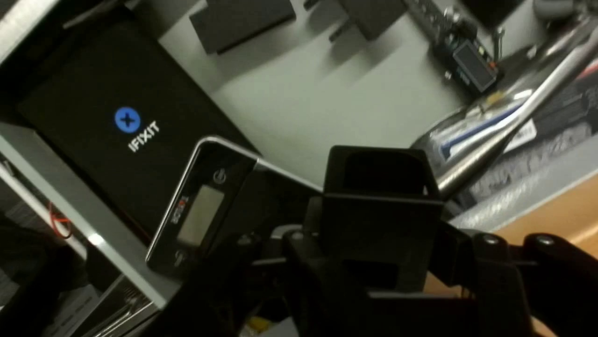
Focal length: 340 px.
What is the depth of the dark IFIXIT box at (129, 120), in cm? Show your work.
Physical size ≈ 13.9 cm
Edge pixels: (76, 171), (183, 70)
Size in pixels = sqrt((183 - 76)^2 + (171 - 70)^2) = 147 px
Depth = focal length * physical size / size in pixels = 340 * 13.9 / 147 = 32.1 cm
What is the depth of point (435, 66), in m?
0.300
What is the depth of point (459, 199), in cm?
30.6
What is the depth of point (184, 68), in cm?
31.2
